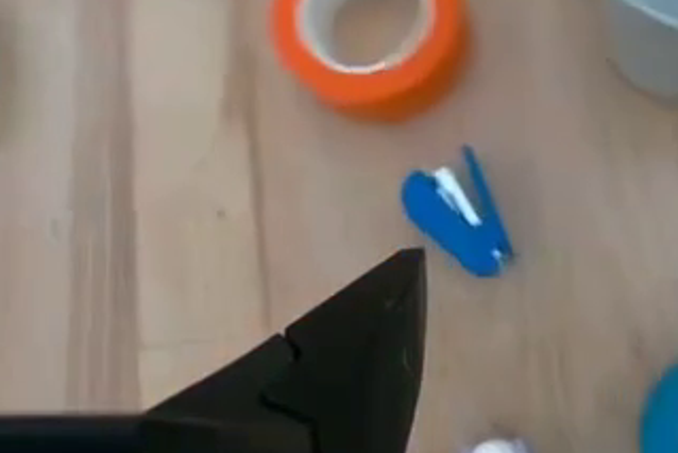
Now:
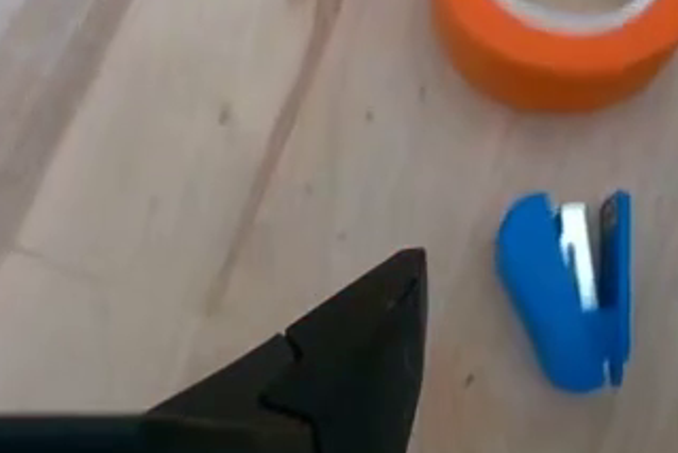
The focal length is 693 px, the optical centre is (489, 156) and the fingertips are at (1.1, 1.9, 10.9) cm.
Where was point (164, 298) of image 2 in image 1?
[238, 335]
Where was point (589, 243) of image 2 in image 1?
[461, 186]
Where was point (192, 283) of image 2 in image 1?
[249, 319]
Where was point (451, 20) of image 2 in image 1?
[318, 95]
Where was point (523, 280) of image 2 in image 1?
[428, 223]
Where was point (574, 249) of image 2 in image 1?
[452, 194]
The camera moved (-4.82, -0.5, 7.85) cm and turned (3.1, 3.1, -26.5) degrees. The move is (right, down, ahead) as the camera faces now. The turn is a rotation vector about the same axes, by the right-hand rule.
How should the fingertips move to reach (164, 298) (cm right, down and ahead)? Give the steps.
Same point in image 1: (238, 335)
Lens distortion: small
Without the rotation = (238, 335) rotated by (-3.1, -3.1, 26.5) degrees = (128, 234)
Parallax in y = 234 - 298 = -64 px
Pixels from centre = 234 - 156 = 78 px
Depth = (focal length * move down - pixels from centre * move ahead) / parallax = (693 * (-0.5) - 78 * 7.85) / (-64) = (-346.5 - 612.3) / (-64) = -958.8 / (-64) = 15.0 cm
Right of the camera = (x - centre x) * depth / focal length = (164 - 489) * 15.0 / 693 = -7.0 cm
Down from the camera = (y - centre y) * depth / focal length = (298 - 156) * 15.0 / 693 = 3.1 cm
From the fingertips = (right, down, depth) - fingertips = (-7.0, 3.1, 15.0) - (1.1, 1.9, 10.9) = (-8.1, 1.2, 4.1) cm
Is that point where the fingertips would close? no
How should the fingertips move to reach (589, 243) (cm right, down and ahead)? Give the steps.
Same point in image 1: (461, 186)
Lens distortion: small
Without the rotation = (461, 186) rotated by (-3.1, -3.1, 26.5) degrees = (405, 198)
Parallax in x = 405 - 589 = -184 px
Pixels from centre = 405 - 489 = -84 px
Depth = (focal length * move right - pixels from centre * move ahead) / parallax = (693 * (-4.82) - (-84) * 7.85) / (-184) = (-3340.26 - (-659.4)) / (-184) = -2680.86 / (-184) = 14.6 cm
Right of the camera = (x - centre x) * depth / focal length = (589 - 489) * 14.6 / 693 = 2.1 cm
Down from the camera = (y - centre y) * depth / focal length = (243 - 156) * 14.6 / 693 = 1.8 cm
From the fingertips = (right, down, depth) - fingertips = (2.1, 1.8, 14.6) - (1.1, 1.9, 10.9) = (1.0, -0.1, 3.7) cm
Is that point where the fingertips would close? no
